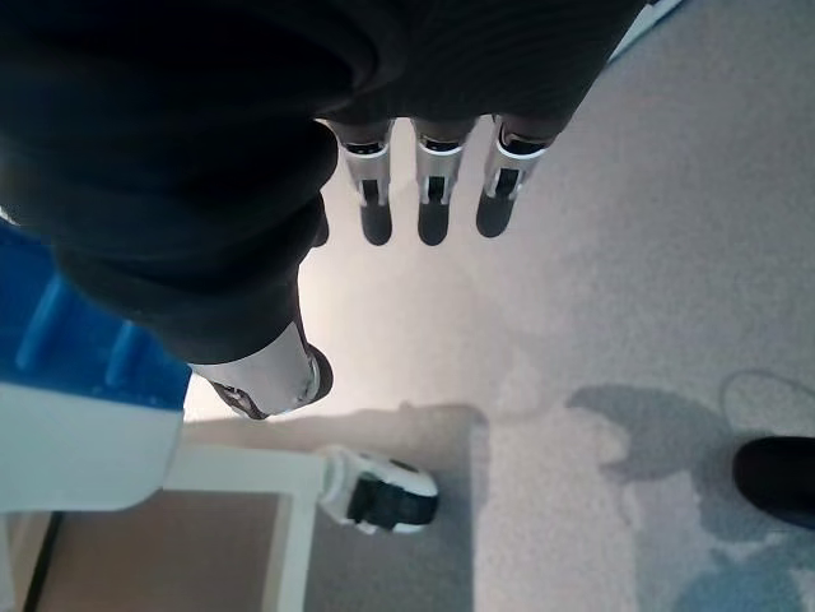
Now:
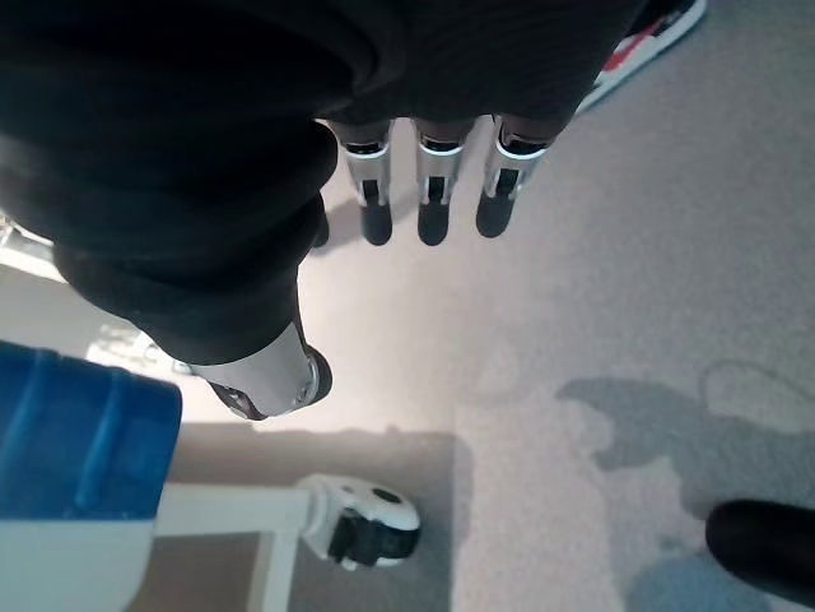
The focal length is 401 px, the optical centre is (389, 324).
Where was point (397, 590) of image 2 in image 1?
[419, 563]
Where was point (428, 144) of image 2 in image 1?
on the gripper
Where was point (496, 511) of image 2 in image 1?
[513, 477]
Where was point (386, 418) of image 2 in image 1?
[398, 396]
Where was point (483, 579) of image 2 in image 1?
[503, 544]
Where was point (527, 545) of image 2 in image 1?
[546, 507]
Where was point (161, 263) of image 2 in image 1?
on the gripper
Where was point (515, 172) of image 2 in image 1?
on the gripper
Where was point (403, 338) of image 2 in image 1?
[411, 317]
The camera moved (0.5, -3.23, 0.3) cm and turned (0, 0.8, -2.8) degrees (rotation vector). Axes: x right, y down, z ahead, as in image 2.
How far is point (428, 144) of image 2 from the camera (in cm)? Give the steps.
In image 1: it moves with the camera, so can't triangulate
Depth by eye ≈ 13.6 cm
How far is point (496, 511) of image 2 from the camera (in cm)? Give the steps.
In image 1: (513, 477)
Lens distortion: small
With the camera's turn undone = (513, 477) rotated by (0, -0.8, 2.8) degrees = (499, 482)
Parallax in y = 482 - 511 = -29 px
Pixels from centre = 482 - 324 = 158 px
Depth = (focal length × move down - pixels from centre × move ahead) / parallax = (401 × (-3.23) - 158 × 0.3) / (-29) = (-1295.23 - 47.4) / (-29) = -1342.63 / (-29) = 46.3 cm
